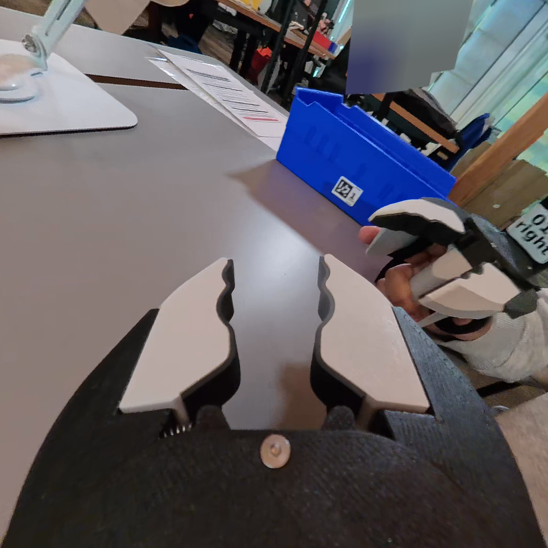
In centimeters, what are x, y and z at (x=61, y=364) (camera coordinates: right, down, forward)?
(-11.3, 4.8, 13.8)

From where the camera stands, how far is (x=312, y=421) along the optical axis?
17.4 cm

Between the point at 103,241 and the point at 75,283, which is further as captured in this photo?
the point at 103,241

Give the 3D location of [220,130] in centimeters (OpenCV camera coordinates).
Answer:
(-8.5, -22.9, 41.1)

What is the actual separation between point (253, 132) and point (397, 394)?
495 millimetres

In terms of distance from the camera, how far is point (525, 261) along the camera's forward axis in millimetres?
198

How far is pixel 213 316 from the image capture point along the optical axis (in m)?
0.088

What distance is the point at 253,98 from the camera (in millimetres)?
594

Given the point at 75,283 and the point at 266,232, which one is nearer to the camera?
the point at 75,283

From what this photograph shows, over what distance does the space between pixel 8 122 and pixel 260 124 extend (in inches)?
15.21

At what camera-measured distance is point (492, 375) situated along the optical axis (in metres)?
0.284

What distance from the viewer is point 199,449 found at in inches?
1.96

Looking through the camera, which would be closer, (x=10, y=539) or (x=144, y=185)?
(x=10, y=539)

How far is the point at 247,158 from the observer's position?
1.273ft

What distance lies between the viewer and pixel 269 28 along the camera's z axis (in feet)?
7.723

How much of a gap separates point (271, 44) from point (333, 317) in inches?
200.40

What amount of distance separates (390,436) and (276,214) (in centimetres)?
29.1

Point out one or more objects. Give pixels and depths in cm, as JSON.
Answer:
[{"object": "grey table", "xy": [124, 221], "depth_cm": 21.6}, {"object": "blue bin", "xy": [353, 159], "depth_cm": 36.1}, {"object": "paper sheet", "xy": [232, 103], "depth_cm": 51.2}]
